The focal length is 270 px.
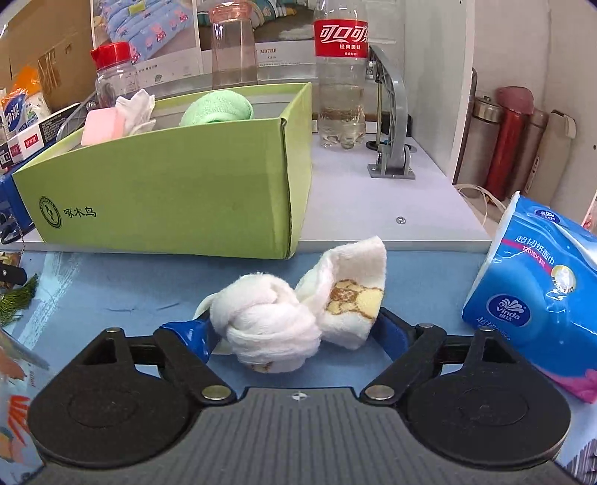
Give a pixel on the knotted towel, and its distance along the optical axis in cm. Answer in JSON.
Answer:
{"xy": [299, 317], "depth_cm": 10.7}

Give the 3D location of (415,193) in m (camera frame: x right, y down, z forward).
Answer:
(0.105, -0.045, 0.237)

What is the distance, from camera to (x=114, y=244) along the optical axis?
0.186 metres

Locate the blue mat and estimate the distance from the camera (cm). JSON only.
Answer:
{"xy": [112, 291], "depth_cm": 17.6}

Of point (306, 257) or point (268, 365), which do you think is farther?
point (306, 257)

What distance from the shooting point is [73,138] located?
0.738 feet

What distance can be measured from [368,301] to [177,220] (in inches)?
4.81

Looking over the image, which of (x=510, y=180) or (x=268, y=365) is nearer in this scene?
(x=268, y=365)

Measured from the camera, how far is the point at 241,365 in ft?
0.444

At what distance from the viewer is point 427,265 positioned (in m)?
0.180

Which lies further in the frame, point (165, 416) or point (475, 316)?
point (475, 316)

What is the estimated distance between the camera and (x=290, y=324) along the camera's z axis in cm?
10.5

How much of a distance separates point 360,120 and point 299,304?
0.268 m

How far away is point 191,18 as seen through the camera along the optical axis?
29.6 centimetres

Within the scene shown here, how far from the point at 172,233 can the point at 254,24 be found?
0.354 metres

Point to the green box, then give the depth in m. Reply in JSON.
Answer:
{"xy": [179, 202], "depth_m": 0.152}

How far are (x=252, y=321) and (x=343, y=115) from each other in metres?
0.274

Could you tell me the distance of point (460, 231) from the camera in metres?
0.195

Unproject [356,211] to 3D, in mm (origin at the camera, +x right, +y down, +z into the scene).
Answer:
(45, -25, 219)

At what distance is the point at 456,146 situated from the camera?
9.83 inches
